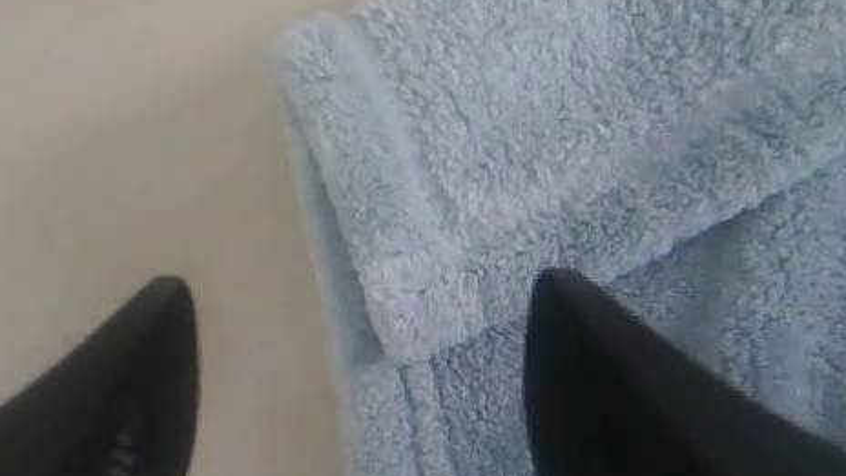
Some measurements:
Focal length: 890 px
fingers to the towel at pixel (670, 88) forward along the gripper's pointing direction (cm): 8.1
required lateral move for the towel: right
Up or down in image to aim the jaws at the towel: up
